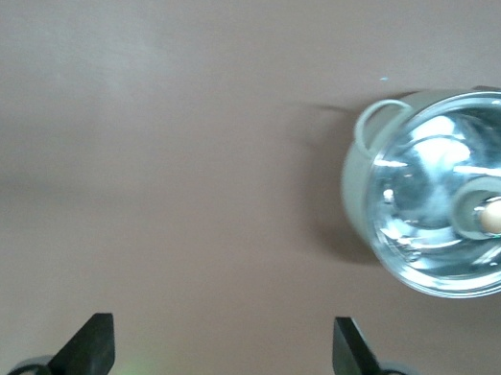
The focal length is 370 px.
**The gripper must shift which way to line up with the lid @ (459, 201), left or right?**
right

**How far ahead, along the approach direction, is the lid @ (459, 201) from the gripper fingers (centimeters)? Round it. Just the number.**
22

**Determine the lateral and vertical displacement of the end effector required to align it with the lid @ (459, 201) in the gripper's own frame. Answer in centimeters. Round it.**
right 23, up 4

